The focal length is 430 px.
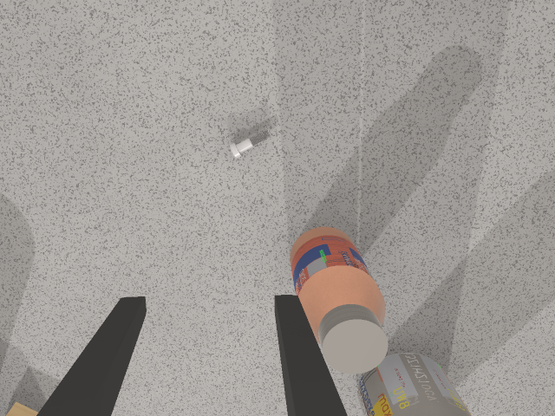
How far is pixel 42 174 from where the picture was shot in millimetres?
264

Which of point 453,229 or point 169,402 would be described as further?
point 169,402

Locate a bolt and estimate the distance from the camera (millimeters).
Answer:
(248, 143), 257 millimeters

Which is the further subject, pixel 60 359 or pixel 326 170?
pixel 60 359

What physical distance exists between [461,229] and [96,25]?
26.0cm

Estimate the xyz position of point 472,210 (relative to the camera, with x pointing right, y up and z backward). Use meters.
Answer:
(0.125, -0.001, -0.286)

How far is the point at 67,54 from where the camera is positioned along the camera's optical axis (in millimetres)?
242

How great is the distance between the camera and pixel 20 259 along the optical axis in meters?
0.28

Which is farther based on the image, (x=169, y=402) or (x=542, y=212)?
(x=169, y=402)

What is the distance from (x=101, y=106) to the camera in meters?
0.25

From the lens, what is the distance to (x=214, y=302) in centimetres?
29.9

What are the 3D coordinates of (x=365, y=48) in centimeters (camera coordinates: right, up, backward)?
(5.0, 9.2, -25.1)

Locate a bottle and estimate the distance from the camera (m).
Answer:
(339, 300), 0.210 m

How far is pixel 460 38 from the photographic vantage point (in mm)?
253

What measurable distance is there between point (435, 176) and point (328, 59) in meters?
0.10

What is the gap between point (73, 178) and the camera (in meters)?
0.27

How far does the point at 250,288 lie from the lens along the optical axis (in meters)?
0.30

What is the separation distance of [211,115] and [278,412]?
0.23 m

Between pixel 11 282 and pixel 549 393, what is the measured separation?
401mm
